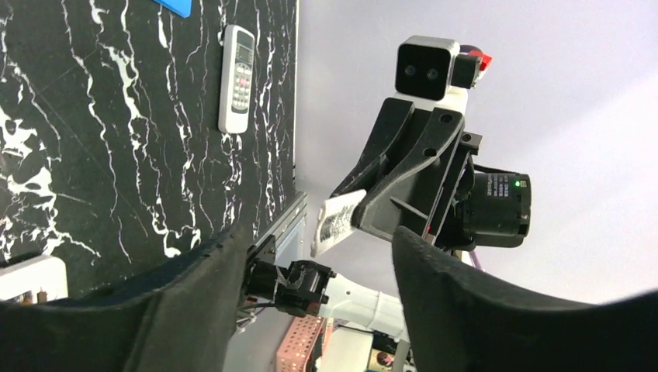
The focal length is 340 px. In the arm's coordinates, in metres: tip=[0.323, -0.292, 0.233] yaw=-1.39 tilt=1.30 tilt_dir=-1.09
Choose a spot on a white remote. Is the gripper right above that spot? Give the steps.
White remote: at (238, 38)
Going straight down, the gripper lands at: (317, 229)
Gap right in the image ≈ 0.296 m (measured in the arm's xy plane; from this camera angle, the point appears left of the landing spot)
Gap up in the image ≈ 0.022 m
Image right, in the arm's axes = (cos(yaw), sin(yaw)) = (cos(-1.39), sin(-1.39)) = (0.180, -0.984)
Image up, in the arm's axes = (-sin(yaw), cos(yaw)) = (0.984, 0.180)
Move = gap right × image right + gap up × image up = 0.296 × (0.180, -0.984) + 0.022 × (0.984, 0.180) = (0.075, -0.287) m
Target = tip + move = (0.323, -0.292) + (0.075, -0.287) = (0.398, -0.579) m
Length of the move = √(0.075² + (-0.287)²) = 0.297 m
Lined up (within 0.02 m)? 0.297 ≥ 0.02, so no
